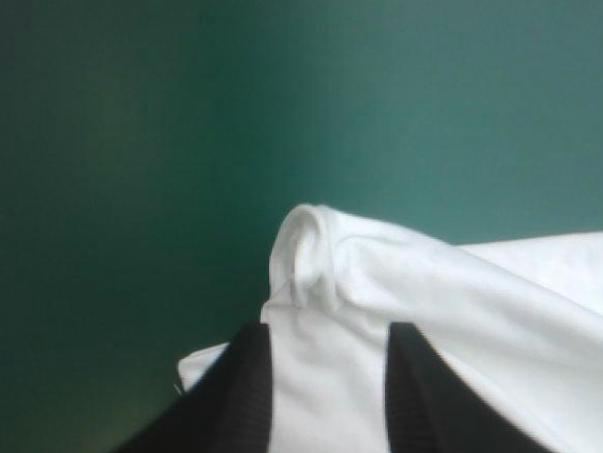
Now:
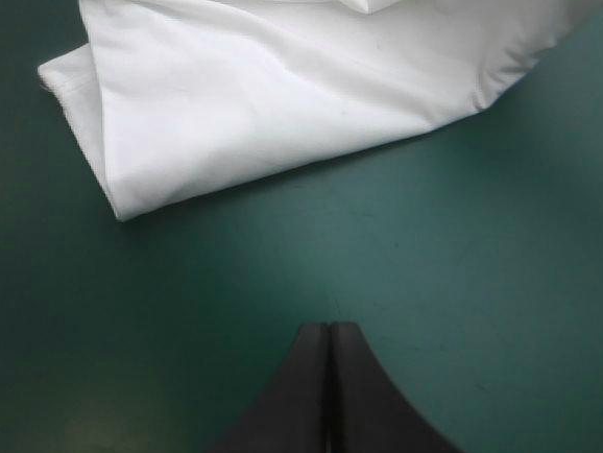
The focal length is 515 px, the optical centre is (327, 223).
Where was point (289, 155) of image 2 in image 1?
out of view
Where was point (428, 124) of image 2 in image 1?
out of view
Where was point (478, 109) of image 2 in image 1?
out of view
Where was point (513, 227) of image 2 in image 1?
out of view
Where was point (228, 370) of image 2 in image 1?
out of view
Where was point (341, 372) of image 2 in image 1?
on the gripper
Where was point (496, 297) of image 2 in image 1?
out of view
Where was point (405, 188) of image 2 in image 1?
out of view
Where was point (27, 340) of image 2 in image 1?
out of view
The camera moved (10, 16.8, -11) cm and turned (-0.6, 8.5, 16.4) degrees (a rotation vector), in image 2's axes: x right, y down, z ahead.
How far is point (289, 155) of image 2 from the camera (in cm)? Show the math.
Same point in image 1: out of view, so can't triangulate
Depth ≈ 30.6 cm
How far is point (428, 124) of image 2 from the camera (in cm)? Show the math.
Same point in image 1: out of view, so can't triangulate
Depth ≈ 31.6 cm
